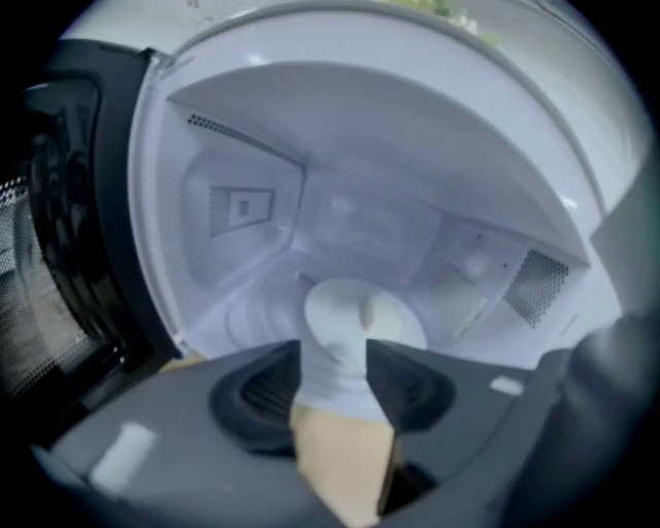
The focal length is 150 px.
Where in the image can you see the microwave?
(411,133)

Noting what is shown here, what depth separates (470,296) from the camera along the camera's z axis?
0.492ft

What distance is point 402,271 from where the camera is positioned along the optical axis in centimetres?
31.4

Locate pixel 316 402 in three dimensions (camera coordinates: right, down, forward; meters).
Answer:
(-0.013, 0.122, 0.108)

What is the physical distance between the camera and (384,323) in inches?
6.20

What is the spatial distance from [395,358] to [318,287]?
14.2 centimetres

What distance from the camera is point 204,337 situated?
0.382ft

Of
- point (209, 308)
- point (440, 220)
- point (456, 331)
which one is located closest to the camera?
point (209, 308)

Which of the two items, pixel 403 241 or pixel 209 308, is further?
pixel 403 241

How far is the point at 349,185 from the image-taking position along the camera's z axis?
0.270m

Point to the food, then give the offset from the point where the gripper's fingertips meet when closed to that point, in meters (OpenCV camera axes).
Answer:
(356, 321), offset (0.020, 0.011, 0.054)

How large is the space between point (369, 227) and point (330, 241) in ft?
0.276

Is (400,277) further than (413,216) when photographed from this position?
Yes

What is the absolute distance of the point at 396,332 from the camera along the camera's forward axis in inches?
6.08

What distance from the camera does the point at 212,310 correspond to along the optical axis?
13.1cm

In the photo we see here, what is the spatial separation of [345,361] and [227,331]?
0.373 ft

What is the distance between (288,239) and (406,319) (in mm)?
257

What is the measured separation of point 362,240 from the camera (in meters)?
0.306

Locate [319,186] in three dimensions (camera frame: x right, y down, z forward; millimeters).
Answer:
(-23, -147, 279)
